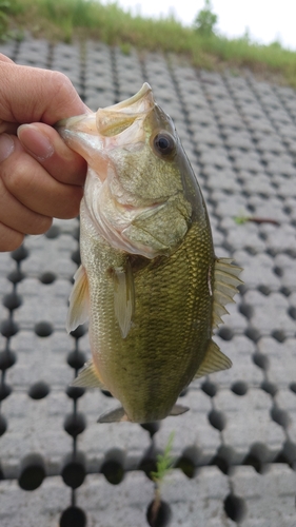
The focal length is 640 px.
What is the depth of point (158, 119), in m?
0.235
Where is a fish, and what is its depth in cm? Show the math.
Position in the image: (144, 262)
Edge pixels: (129, 98), (160, 417)
Span in the image = √((160 − 129)² + (417 − 98)²) = 321 px
Actual span ≈ 12.0 cm
Depth = focal length × actual span ÷ span in the image = 640 × 12.0 ÷ 321 = 23.9 cm
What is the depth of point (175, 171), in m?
0.241
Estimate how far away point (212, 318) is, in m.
0.251
